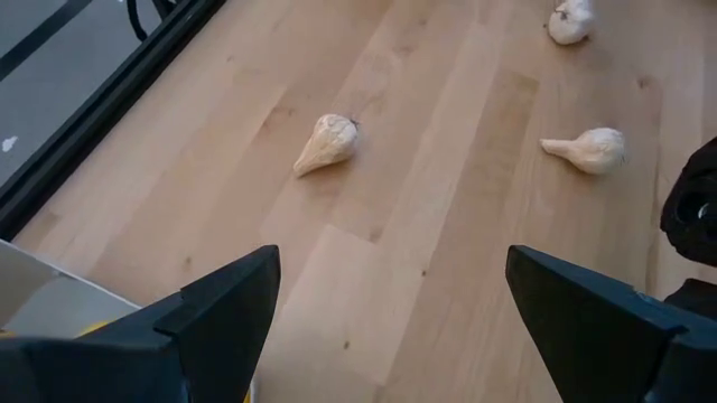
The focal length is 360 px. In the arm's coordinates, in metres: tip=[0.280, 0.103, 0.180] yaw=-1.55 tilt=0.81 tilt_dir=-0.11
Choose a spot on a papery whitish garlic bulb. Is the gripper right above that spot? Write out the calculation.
Papery whitish garlic bulb: pixel (329, 149)
Where the gripper would land: (344, 337)
Error right in the image ≈ -0.018 m
Error up in the image ≈ 0.145 m
Image right, in the arm's axes = (cos(yaw), sin(yaw)) = (cos(-1.55), sin(-1.55)) = (0.021, -1.000)
Image up, in the arm's axes = (-sin(yaw), cos(yaw)) = (1.000, 0.021)
Move = error right · image right + error up · image up = -0.018 · (0.021, -1.000) + 0.145 · (1.000, 0.021) = (0.145, 0.021) m
Target = tip + move = (0.280, 0.103) + (0.145, 0.021) = (0.425, 0.124) m
Length of the move = √(0.145² + 0.021²) = 0.147 m
Lined up (within 0.02 m)? 0.147 ≥ 0.02, so no
